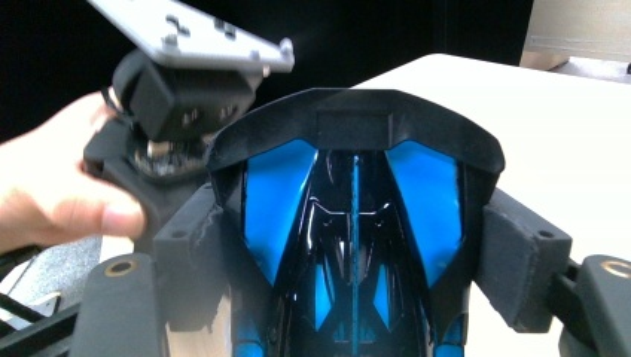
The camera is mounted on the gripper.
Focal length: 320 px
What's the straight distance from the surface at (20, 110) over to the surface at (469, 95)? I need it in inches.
35.3

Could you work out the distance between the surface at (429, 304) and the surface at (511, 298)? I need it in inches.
0.7

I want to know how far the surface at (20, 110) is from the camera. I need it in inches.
27.7

